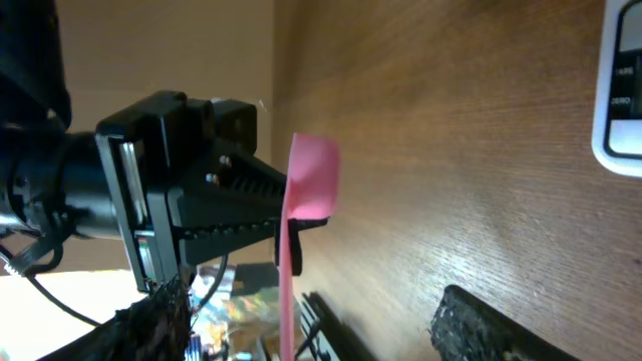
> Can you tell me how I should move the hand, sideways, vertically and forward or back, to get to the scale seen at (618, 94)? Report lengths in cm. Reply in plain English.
The arm brings its fingertips to the scale seen at (618, 94) by translating the gripper 11.4 centimeters to the right, 5.0 centimeters up and 5.4 centimeters forward.
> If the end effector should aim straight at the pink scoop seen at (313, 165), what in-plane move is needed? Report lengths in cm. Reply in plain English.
The in-plane displacement between the gripper axis and the pink scoop seen at (313, 165) amounts to 0.3 centimeters to the left and 1.2 centimeters up.
